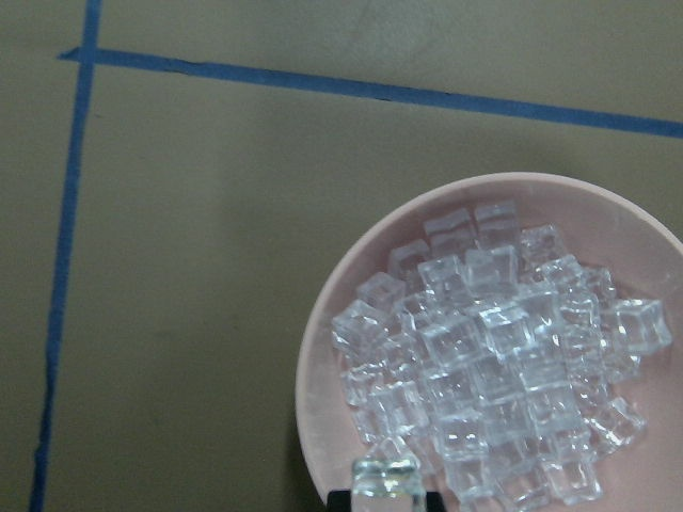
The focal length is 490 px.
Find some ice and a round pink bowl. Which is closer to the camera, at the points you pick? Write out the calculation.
Ice: at (382, 288), depth ≈ 27.7 cm
Round pink bowl: at (608, 232), depth ≈ 24.4 cm
Compare the depths: 24.4 < 27.7
Closer: round pink bowl
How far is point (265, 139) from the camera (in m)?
0.319
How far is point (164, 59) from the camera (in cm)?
31.7
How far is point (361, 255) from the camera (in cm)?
23.0
